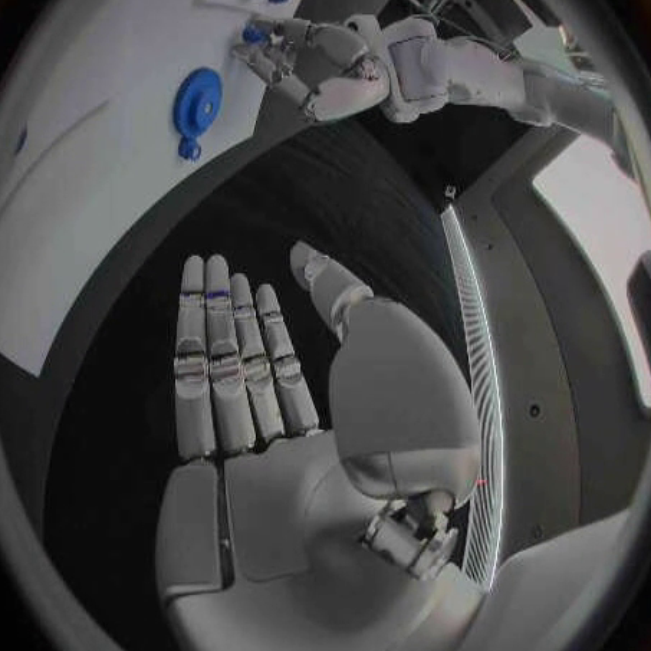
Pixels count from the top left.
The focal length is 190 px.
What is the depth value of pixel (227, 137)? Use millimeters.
From where the picture was taken, pixel (227, 137) is about 198 millimeters away.
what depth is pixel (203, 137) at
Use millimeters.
From the lens, pixel (203, 137) is about 156 millimeters away.
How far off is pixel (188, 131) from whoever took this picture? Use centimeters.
Relative to the camera, pixel (188, 131) sits at a depth of 11.9 centimeters.
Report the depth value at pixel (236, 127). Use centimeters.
The distance between the lens and pixel (236, 127) is 20.1 centimeters.
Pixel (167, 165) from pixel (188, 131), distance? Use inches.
The segment joining pixel (167, 165) and pixel (188, 131) has a length of 1.5 inches.
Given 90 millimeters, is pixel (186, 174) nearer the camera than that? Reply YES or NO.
NO.
